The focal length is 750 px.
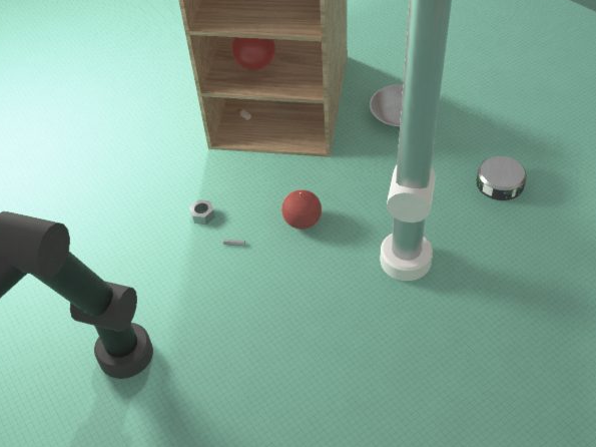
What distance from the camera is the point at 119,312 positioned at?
103.1 cm

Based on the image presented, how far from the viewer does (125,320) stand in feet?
3.458

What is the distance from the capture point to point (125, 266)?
4.188ft

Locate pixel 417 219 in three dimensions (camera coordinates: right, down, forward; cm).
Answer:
(17.6, -0.5, 111.2)

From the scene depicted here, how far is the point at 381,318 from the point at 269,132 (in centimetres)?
47.0

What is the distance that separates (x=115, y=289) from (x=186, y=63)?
739mm

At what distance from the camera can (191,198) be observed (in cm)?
137.0

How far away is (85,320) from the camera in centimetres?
104.0

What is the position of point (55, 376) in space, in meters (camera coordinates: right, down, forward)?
(-0.363, 0.229, 1.145)

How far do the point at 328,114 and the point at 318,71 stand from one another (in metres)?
0.090

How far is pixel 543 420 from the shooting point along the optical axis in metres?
1.051

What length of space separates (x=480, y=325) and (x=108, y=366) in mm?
562

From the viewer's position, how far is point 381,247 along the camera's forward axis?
1232 millimetres

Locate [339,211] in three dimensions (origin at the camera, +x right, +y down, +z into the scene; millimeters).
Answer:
(72, -20, 1329)

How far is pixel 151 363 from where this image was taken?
115.0cm

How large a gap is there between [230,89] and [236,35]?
0.130m

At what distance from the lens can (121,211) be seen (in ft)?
4.457
